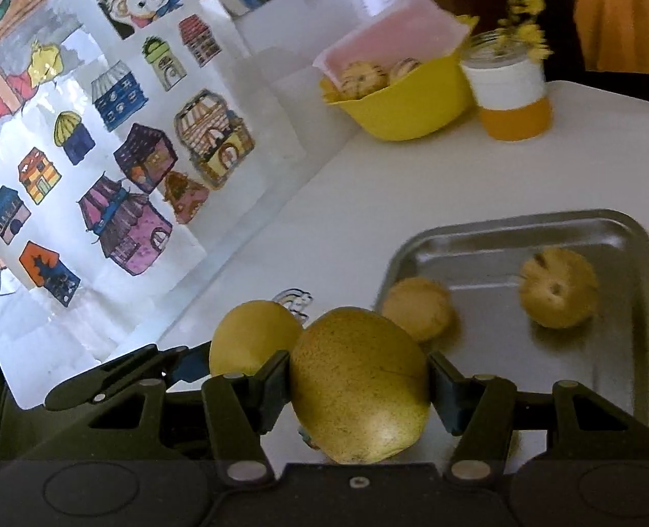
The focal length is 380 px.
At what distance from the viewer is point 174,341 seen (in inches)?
18.10

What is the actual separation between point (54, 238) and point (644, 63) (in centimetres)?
95.6

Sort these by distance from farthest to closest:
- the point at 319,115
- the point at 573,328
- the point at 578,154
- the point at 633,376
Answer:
the point at 319,115, the point at 578,154, the point at 573,328, the point at 633,376

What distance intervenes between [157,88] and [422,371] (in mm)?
428

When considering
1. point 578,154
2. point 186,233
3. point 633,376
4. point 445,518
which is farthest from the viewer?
point 186,233

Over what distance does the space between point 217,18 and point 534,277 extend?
0.469 m

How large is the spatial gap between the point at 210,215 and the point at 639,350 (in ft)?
1.526

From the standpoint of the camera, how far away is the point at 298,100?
549mm

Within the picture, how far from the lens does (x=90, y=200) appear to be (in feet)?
1.205

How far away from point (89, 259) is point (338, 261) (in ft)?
0.955

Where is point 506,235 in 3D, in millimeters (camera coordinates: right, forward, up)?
(146, 281, 23)

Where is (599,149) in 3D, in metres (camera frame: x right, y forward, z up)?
(0.290, 0.315, 0.124)

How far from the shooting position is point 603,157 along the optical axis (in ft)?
1.003

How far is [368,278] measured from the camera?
369 millimetres

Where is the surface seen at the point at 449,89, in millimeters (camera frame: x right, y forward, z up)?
(145, 402, 209)

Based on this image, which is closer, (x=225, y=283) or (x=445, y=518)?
(x=445, y=518)

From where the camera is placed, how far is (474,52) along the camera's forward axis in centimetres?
33.9

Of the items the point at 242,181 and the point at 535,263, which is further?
the point at 242,181

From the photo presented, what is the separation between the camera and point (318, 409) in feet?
0.367

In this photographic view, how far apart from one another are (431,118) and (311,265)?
9.17 inches

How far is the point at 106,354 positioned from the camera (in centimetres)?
42.7

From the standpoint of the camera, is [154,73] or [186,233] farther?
[186,233]

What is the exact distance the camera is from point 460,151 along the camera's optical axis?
42.3 cm
